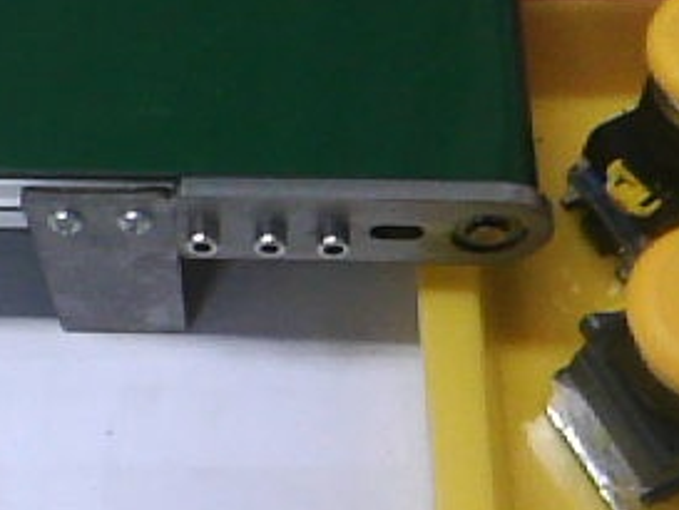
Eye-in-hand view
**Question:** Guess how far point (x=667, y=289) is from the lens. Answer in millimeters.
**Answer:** 249 mm or so.

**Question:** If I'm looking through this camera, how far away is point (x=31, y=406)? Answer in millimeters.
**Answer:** The depth is 310 mm.

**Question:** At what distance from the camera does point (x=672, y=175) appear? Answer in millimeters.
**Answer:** Roughly 303 mm from the viewpoint.

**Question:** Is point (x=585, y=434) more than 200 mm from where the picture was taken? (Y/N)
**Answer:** Y.

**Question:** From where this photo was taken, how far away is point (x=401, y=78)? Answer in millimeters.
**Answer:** Maybe 281 mm.

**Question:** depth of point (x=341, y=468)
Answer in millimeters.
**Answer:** Its depth is about 309 mm.

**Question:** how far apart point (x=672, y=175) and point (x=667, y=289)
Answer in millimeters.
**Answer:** Around 61 mm.

